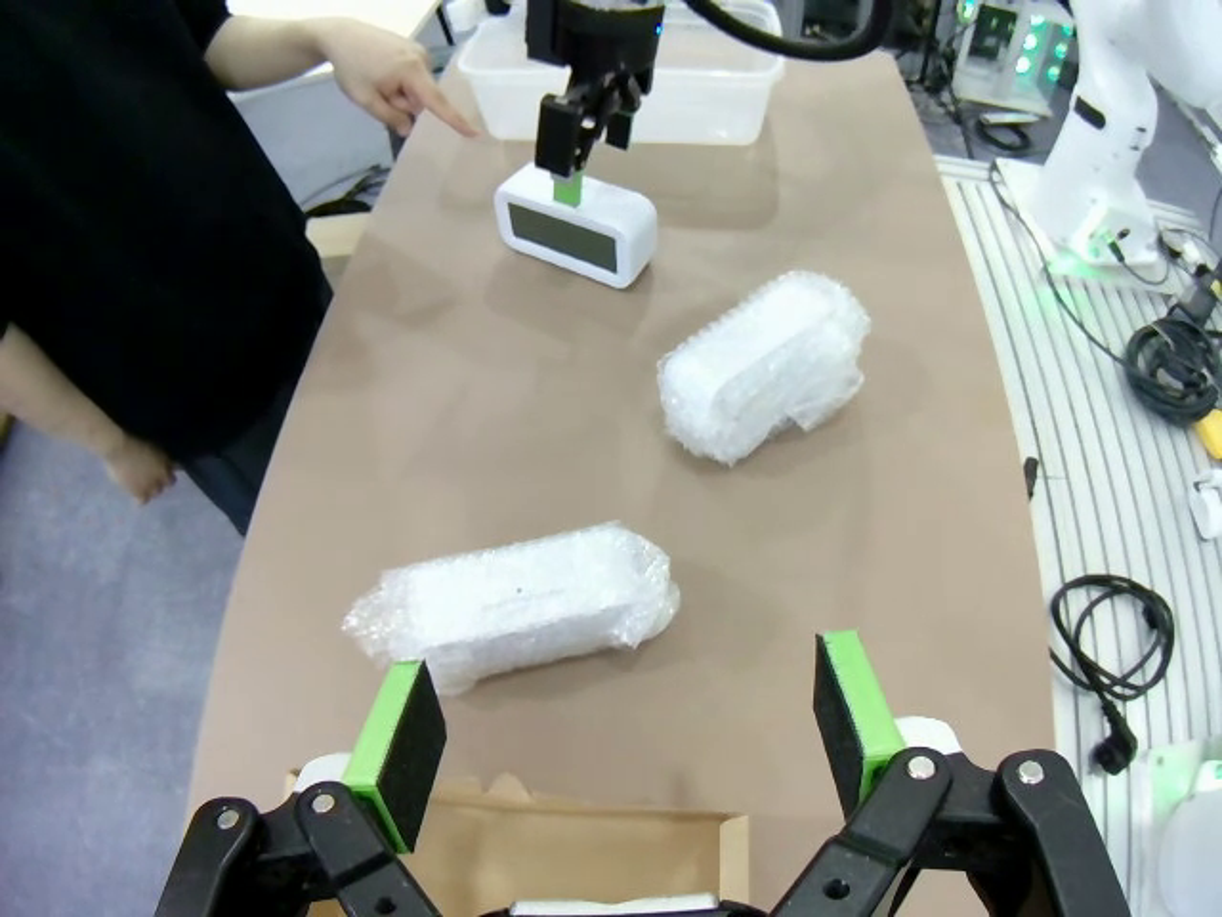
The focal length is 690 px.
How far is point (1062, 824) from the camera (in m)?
0.08
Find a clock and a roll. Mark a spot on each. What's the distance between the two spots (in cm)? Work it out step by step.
Clock: pixel (573, 222), depth: about 53.8 cm
Roll: pixel (512, 604), depth: about 37.3 cm
Difference across the image: about 27.5 cm
Depth difference = 53.8 - 37.3 = 16.5 cm
Straight-line distance = sqrt(difference across the image^2 + depth difference^2) = sqrt(27.5^2 + 16.5^2) = 32.1 cm
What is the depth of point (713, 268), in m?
0.59
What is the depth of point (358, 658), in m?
0.44
